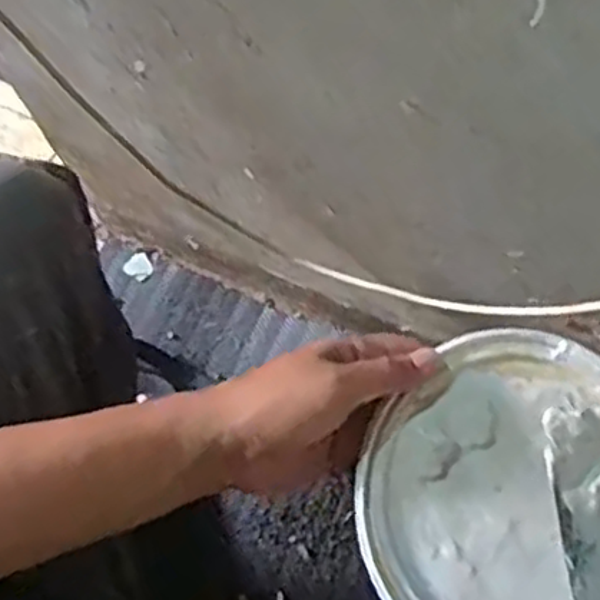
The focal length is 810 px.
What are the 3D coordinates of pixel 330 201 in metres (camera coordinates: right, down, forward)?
(0.025, -0.079, 0.636)

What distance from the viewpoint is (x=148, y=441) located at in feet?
1.469

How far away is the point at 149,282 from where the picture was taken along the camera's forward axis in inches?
37.11

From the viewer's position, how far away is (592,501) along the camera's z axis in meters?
0.376

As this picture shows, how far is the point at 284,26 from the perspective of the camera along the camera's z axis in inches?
17.26

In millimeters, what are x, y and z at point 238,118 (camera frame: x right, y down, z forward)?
(-43, -131, 578)

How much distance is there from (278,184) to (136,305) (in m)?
0.361

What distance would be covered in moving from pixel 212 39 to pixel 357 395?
227 mm

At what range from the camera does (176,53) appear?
0.518m

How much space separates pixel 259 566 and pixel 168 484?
411mm

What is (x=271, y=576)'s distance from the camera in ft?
2.730

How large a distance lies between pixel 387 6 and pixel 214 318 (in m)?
0.583

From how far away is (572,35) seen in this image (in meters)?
0.331

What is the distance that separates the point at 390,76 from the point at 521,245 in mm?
175

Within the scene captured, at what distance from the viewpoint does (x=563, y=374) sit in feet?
1.554

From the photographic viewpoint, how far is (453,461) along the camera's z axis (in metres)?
0.467

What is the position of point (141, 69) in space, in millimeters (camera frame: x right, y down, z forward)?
(-108, -159, 555)

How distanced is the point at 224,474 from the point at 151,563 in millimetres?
412
